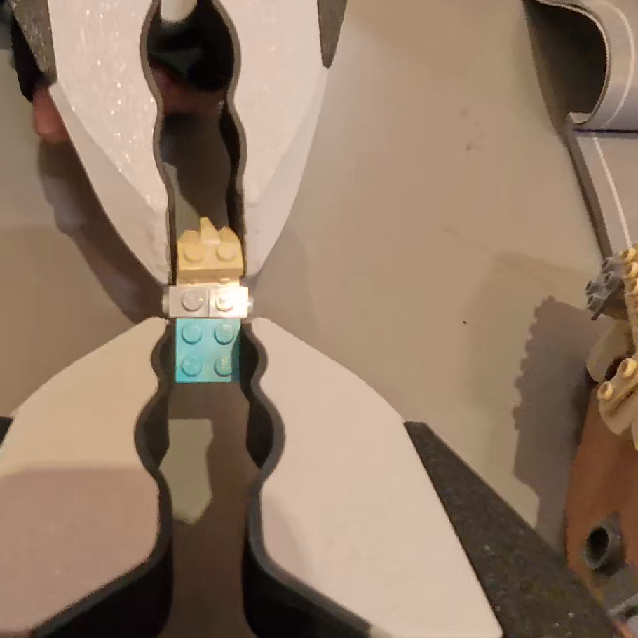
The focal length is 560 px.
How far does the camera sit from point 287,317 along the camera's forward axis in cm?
19.8

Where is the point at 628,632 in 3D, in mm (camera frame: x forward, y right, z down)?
(139, 68, 72)

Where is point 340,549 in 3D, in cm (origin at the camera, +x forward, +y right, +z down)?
(7.3, 0.2, 3.0)

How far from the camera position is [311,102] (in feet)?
0.493

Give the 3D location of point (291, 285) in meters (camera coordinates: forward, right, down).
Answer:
(0.206, -0.012, -0.011)

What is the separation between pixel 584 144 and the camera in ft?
0.839

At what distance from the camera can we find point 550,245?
0.232m

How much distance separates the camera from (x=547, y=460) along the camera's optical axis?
0.607ft

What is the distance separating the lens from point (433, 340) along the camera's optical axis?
7.95 inches

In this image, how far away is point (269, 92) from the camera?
0.147m

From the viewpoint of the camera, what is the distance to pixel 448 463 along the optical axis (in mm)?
91

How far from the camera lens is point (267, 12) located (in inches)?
5.81
